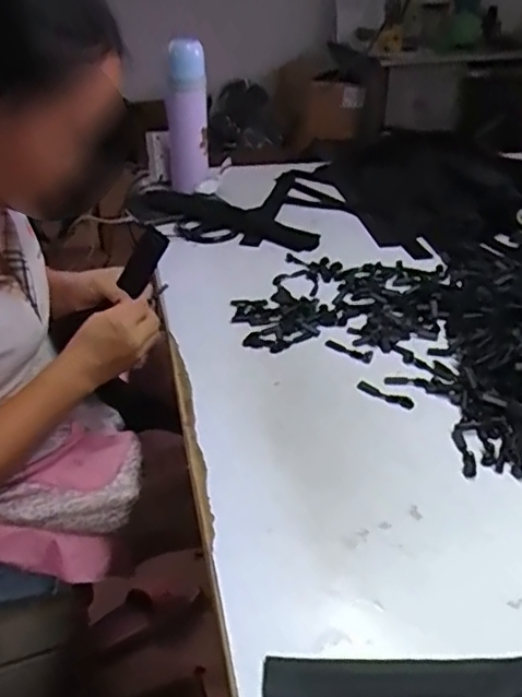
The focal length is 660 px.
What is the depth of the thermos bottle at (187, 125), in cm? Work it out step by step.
Edges: (184, 38), (188, 192)
Real span ≈ 25.9 cm
Span in the image = √((188 - 184)² + (192 - 38)²) = 154 px
Depth = focal length × real span / span in the image = 660 × 25.9 / 154 = 111.0 cm
